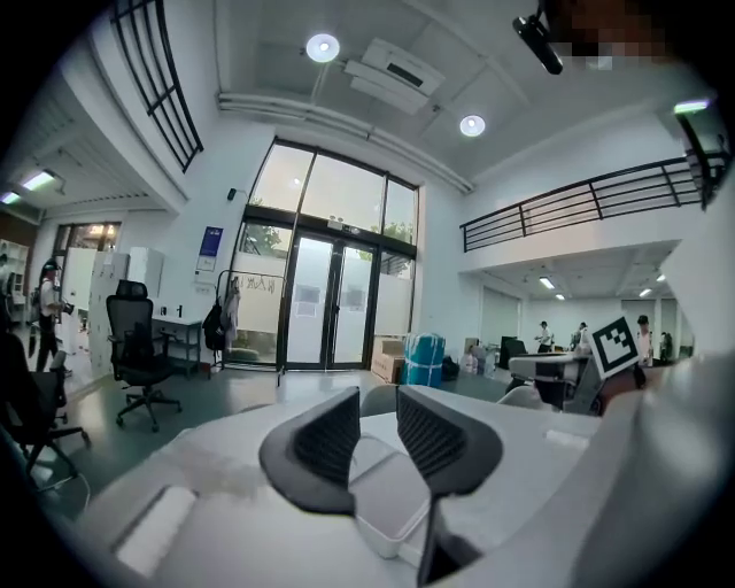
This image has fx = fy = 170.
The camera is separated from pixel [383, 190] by 3.34 m.
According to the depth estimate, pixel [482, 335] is 4.16 m from the camera.
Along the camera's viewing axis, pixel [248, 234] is 2.37 m out.
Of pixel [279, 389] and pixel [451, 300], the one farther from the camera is pixel [451, 300].
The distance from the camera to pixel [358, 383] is 2.51 m.
